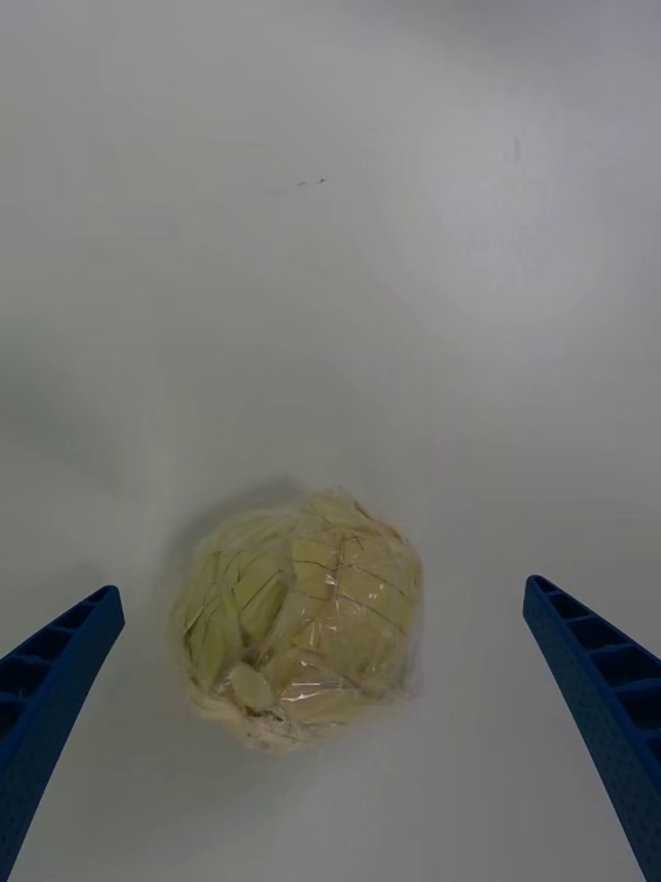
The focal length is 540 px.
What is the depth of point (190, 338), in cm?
18.5
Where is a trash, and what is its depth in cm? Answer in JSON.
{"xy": [298, 623], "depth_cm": 12.0}
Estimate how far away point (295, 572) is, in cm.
12.5
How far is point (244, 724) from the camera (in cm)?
12.5
